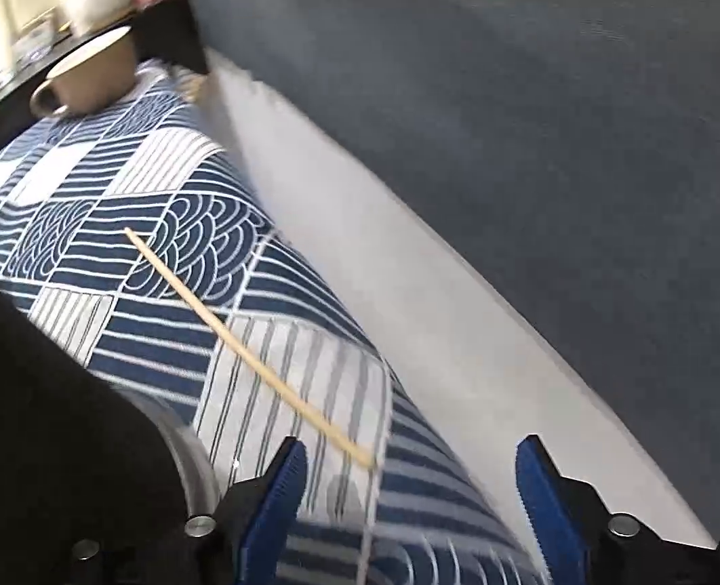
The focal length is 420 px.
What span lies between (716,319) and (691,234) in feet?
0.069

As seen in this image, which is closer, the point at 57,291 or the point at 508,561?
the point at 508,561

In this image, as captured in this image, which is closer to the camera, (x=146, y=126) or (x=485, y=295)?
(x=485, y=295)

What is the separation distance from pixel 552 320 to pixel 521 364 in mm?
26

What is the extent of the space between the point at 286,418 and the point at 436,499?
6.2 centimetres

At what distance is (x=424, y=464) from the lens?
13.4 centimetres

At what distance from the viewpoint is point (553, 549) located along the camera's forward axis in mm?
71

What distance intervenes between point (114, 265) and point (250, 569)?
19.7 centimetres

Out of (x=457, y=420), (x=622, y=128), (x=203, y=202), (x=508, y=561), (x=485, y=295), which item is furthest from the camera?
(x=203, y=202)

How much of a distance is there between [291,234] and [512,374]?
0.123 m

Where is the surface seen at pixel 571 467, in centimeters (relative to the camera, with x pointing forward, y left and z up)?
(12.3, -7.4, -6.0)

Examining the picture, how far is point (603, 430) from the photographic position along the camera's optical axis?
0.415ft

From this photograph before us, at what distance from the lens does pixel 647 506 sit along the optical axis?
10.7cm

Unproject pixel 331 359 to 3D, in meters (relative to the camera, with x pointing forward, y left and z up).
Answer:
(0.162, 0.011, -0.026)

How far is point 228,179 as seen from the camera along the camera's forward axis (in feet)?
0.794

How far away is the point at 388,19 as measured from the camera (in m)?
0.125

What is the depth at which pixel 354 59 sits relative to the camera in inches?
6.29

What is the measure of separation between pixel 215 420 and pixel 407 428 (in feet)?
0.243

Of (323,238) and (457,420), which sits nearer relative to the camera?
(457,420)

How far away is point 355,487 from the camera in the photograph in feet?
0.430

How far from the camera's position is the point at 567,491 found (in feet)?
0.251

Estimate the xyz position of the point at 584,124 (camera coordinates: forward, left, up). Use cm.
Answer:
(8.1, -5.0, 4.1)

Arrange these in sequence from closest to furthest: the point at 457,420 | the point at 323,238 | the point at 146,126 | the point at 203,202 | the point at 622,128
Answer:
the point at 622,128 → the point at 457,420 → the point at 323,238 → the point at 203,202 → the point at 146,126
